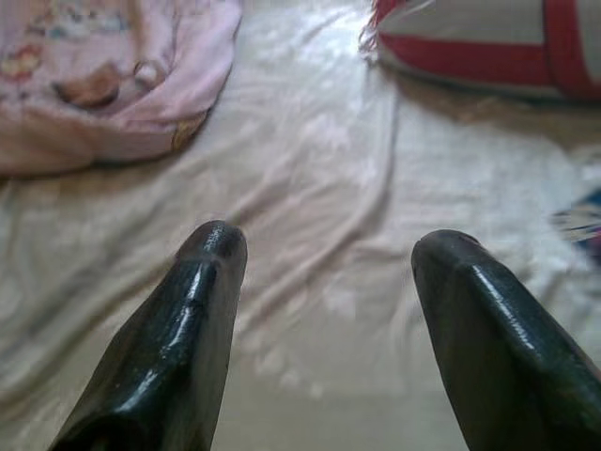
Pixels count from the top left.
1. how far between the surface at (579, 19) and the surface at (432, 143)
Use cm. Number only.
28.8
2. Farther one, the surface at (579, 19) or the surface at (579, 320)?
surface at (579, 19)
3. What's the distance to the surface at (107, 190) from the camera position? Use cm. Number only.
44.4
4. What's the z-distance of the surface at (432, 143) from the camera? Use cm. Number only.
56.4
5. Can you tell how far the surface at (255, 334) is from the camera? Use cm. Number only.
33.1
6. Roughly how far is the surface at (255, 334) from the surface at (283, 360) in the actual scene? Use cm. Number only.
3.3
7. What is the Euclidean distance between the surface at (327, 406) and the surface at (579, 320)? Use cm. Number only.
25.9
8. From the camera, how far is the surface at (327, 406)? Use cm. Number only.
29.3
